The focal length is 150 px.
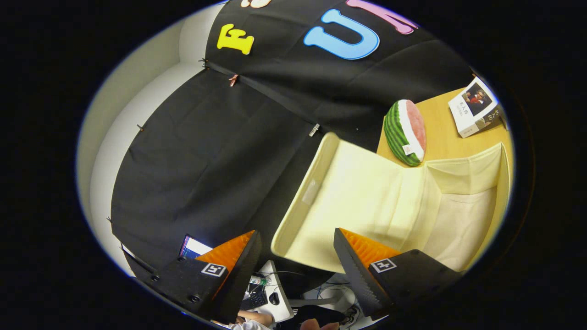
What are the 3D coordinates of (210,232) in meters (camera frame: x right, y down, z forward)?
(-0.548, 0.439, 0.743)

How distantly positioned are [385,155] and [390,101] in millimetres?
346

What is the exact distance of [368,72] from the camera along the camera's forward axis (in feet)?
1.70

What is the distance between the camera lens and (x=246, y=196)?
852 mm

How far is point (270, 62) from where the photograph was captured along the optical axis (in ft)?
2.26

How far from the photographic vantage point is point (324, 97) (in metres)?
0.82

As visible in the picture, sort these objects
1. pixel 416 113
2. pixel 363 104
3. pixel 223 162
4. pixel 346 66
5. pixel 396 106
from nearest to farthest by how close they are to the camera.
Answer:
pixel 416 113 → pixel 396 106 → pixel 346 66 → pixel 363 104 → pixel 223 162

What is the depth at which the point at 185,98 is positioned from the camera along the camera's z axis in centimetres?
80.6

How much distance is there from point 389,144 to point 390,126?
88mm

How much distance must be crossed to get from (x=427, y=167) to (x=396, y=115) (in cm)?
32.5

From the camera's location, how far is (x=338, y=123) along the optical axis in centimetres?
95.2

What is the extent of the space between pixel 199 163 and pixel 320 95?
35.37 inches

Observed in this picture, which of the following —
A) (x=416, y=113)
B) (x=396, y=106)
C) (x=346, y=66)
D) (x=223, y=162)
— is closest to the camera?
(x=416, y=113)

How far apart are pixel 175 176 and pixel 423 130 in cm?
130.8

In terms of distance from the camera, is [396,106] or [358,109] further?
[358,109]

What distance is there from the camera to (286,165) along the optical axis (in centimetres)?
95.0

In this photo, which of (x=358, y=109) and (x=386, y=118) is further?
(x=358, y=109)

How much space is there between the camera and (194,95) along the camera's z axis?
83.0cm

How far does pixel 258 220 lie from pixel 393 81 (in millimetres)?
1145

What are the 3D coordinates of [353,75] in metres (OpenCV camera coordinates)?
(0.282, -0.560, 0.581)

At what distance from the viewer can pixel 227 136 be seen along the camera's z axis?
874 mm

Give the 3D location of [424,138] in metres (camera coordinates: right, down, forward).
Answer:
(0.430, -0.128, 0.368)

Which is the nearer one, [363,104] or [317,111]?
[363,104]
